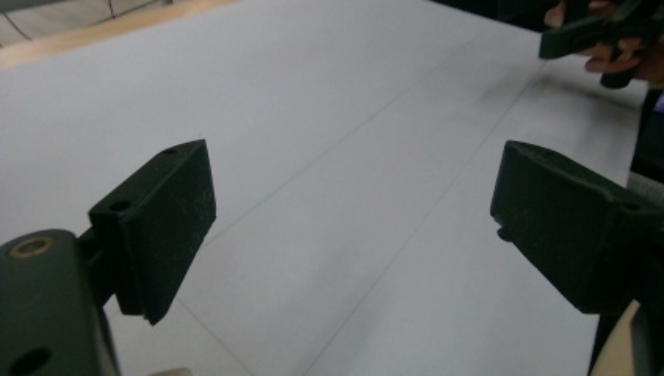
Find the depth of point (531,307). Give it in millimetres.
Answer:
191 mm
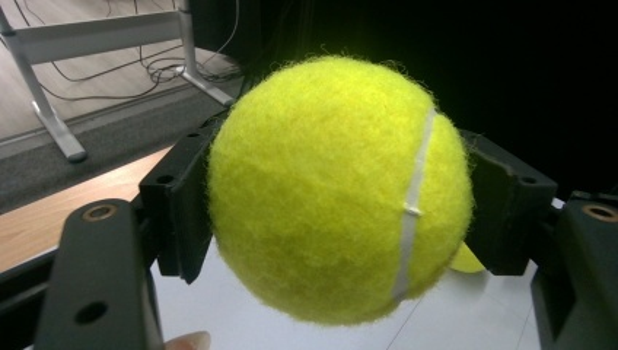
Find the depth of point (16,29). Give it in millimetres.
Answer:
1257 mm
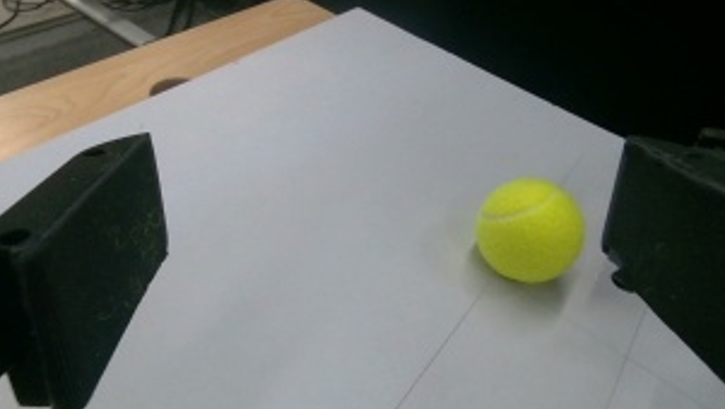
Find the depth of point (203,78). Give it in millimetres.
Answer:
459 mm
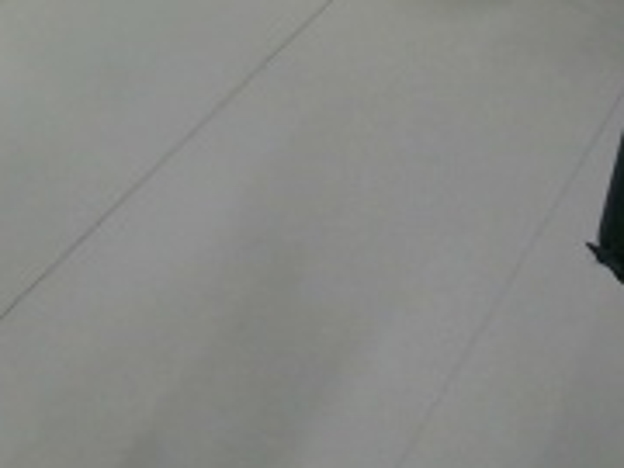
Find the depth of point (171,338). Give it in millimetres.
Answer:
176 mm
